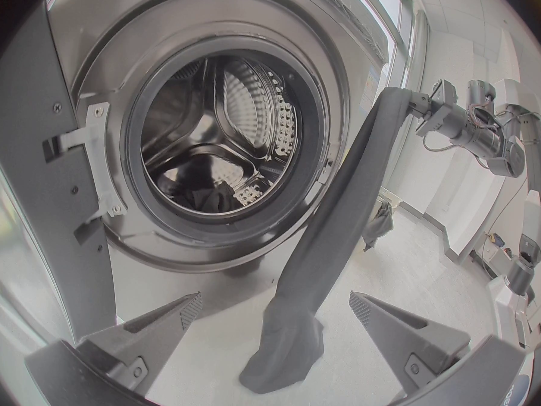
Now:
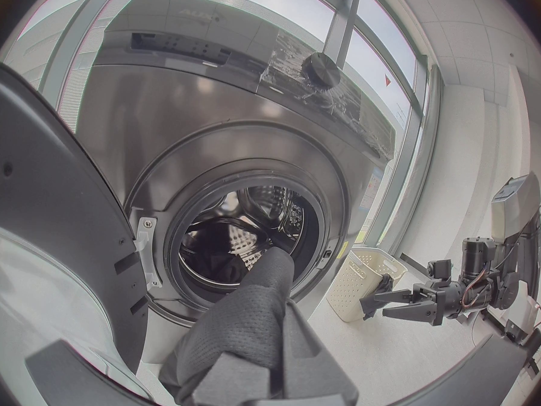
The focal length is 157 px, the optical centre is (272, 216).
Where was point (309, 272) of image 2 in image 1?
[310, 187]
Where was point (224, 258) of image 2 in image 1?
[209, 191]
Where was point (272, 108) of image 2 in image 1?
out of view
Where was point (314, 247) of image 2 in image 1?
[315, 149]
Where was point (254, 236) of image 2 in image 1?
[240, 170]
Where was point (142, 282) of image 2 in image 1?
[89, 190]
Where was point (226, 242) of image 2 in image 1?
[209, 178]
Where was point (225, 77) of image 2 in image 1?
out of view
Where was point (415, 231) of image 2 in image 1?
[403, 171]
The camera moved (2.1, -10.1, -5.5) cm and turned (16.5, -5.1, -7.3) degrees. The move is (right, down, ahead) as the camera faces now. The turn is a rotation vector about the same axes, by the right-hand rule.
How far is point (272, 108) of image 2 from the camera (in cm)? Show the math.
Match in image 1: out of view, so can't triangulate
Depth ~ 17.6 cm
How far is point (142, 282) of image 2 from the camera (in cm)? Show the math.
Match in image 1: (89, 190)
Lens distortion: too large to triangulate
Depth ~ 16.1 cm
